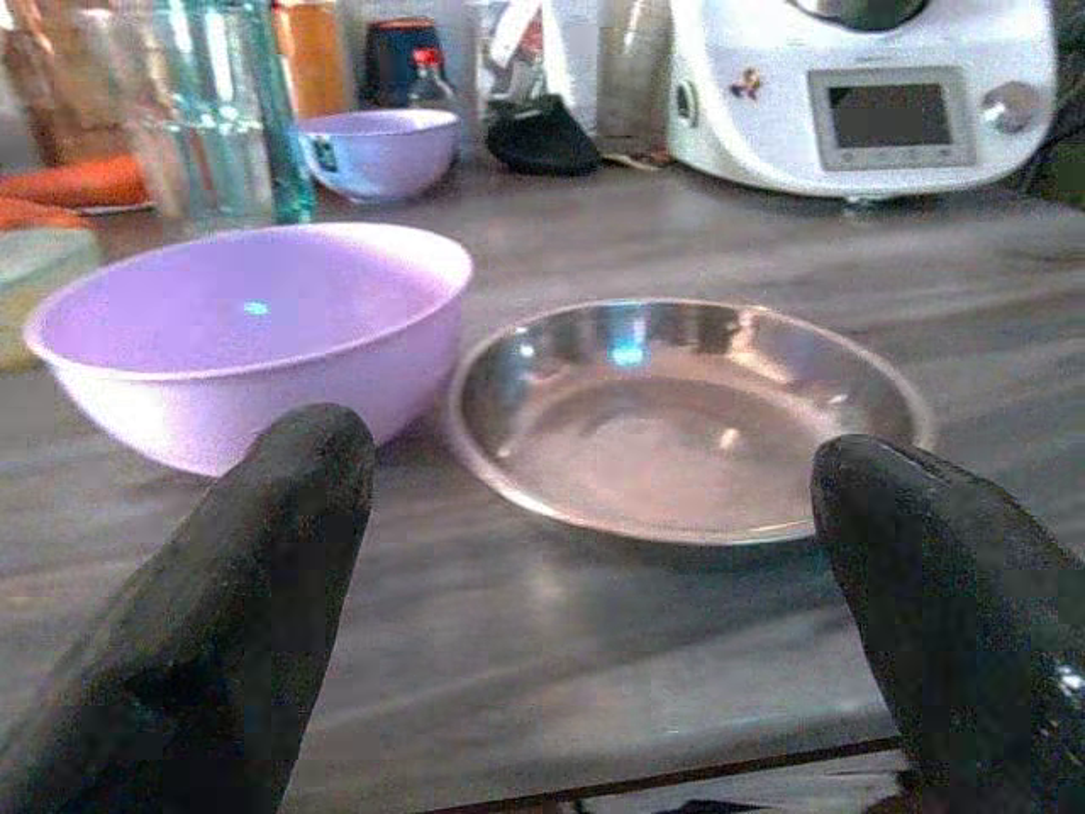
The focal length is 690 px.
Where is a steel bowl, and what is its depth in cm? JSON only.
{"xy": [646, 419], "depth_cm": 26.4}
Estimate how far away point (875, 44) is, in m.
0.527
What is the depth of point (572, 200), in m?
0.580
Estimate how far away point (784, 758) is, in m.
0.165
